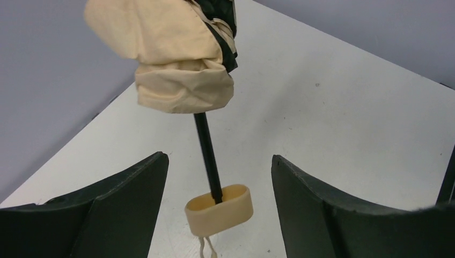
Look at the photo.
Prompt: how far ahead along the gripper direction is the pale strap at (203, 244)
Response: 2.5cm

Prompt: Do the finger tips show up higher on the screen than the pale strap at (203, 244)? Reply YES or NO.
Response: YES

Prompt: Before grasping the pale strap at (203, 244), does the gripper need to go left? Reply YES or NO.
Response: YES

